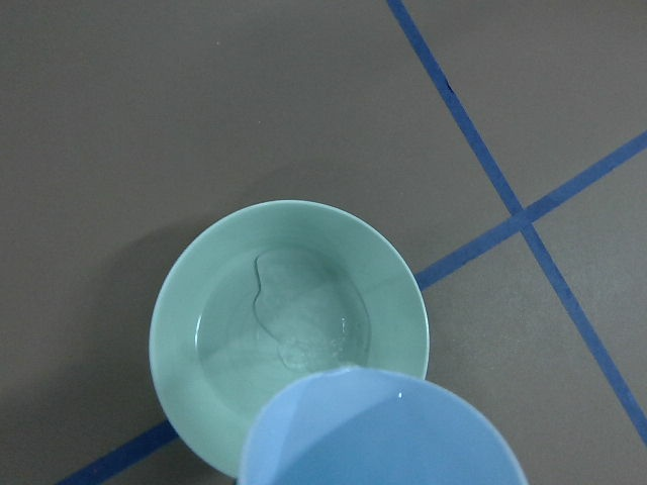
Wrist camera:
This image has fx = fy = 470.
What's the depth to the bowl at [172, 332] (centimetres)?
roughly 20.2 centimetres
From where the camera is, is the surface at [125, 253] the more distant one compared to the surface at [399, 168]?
no
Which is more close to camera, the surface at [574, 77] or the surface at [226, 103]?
the surface at [226, 103]
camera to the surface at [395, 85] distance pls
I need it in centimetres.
roughly 28.6 centimetres
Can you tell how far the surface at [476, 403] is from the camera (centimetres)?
roughly 25.8 centimetres
